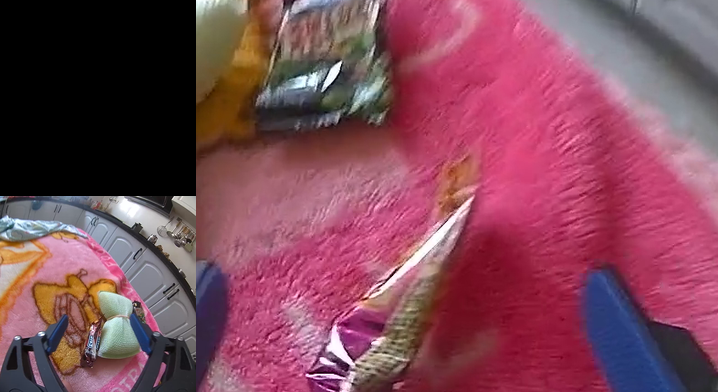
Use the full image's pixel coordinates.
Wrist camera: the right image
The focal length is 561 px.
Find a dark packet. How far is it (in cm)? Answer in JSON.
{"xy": [330, 67], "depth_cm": 21.5}
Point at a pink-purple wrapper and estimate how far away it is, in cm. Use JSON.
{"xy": [399, 328], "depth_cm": 13.2}
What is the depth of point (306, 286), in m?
0.17
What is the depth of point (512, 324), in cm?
14.5
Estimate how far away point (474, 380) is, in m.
0.14
